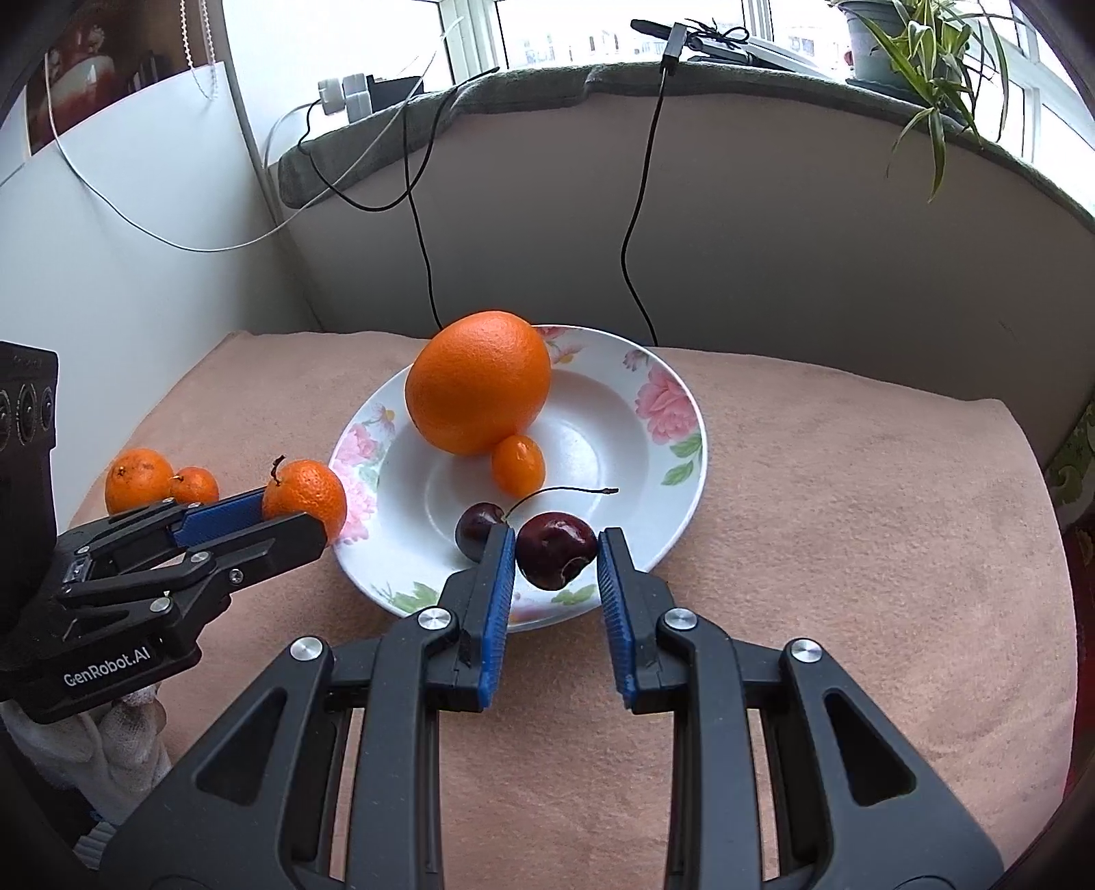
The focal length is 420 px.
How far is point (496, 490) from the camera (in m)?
0.203
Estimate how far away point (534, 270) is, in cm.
39.4
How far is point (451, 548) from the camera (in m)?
0.180
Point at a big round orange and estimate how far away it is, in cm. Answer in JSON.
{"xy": [480, 381], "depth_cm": 18.1}
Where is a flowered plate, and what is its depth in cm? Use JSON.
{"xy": [617, 422], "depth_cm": 20.9}
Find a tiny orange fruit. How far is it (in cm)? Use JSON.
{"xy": [519, 471], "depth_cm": 18.6}
